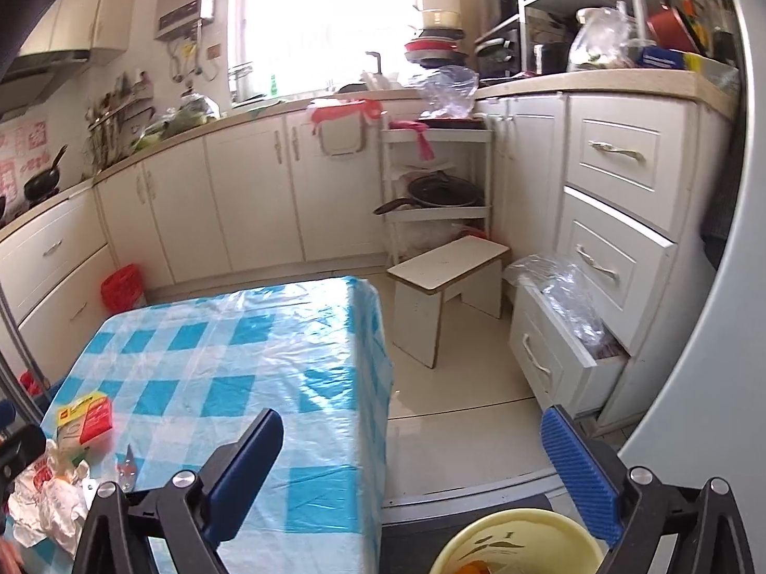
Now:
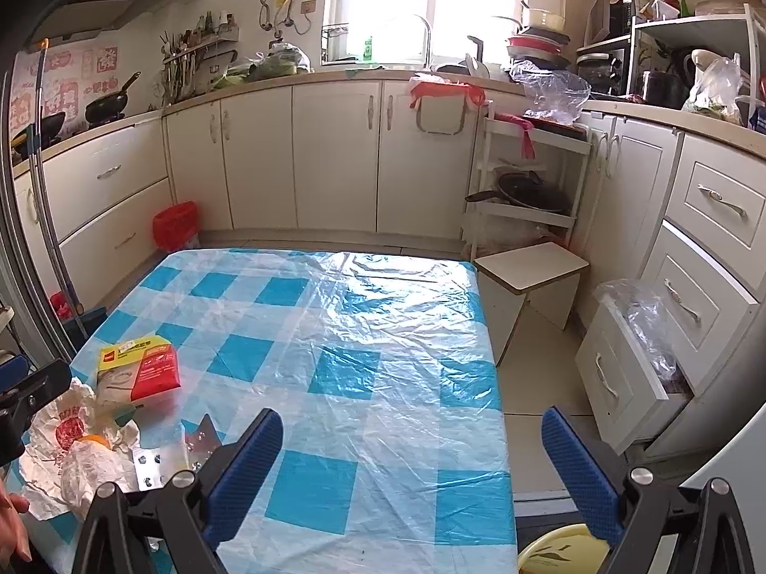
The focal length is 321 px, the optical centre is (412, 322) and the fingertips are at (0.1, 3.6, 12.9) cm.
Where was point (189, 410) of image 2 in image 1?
[121, 445]
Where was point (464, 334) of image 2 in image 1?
[328, 344]
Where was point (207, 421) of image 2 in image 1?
[130, 451]
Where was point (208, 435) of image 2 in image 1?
[131, 462]
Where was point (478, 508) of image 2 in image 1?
[323, 499]
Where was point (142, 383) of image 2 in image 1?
[87, 430]
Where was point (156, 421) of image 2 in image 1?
[100, 458]
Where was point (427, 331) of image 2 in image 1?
[296, 349]
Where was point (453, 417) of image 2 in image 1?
[307, 421]
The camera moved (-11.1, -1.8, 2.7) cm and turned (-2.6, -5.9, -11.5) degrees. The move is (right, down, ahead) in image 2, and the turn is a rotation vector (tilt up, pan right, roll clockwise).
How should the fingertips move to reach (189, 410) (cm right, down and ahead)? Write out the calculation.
In image 1: (121, 445)
Lens distortion: too large to triangulate
Depth by eye ≈ 22.3 cm
Right of the camera ≈ -19.6 cm
Down from the camera ≈ 7.7 cm
From the fingertips = (right, down, depth) - fingertips = (-19.6, 7.7, 22.3) - (0.1, 3.6, 12.9) = (-19.7, 4.1, 9.4) cm
Between the fingers? no
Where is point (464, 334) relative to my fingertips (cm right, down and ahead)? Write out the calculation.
In image 1: (328, 344)
Lens distortion: small
Without the rotation = (328, 344) rotated by (2.6, 5.9, 11.5) degrees = (361, 316)
Shift in x = 361 - 464 = -103 px
Pixels from centre = 361 - 412 = -51 px
Depth = (focal length · move right - pixels from centre · move ahead) / shift = (321 · (-11.1) - (-51) · 2.7) / (-103) = (-3563.1 - (-137.7)) / (-103) = -3425.4 / (-103) = 33.3 cm
Right of the camera = (x - centre x) · depth / focal length = (464 - 412) · 33.3 / 321 = 5.4 cm
Down from the camera = (y - centre y) · depth / focal length = (334 - 322) · 33.3 / 321 = 1.2 cm
From the fingertips = (right, down, depth) - fingertips = (5.4, 1.2, 33.3) - (0.1, 3.6, 12.9) = (5.3, -2.4, 20.4) cm
Between the fingers? no
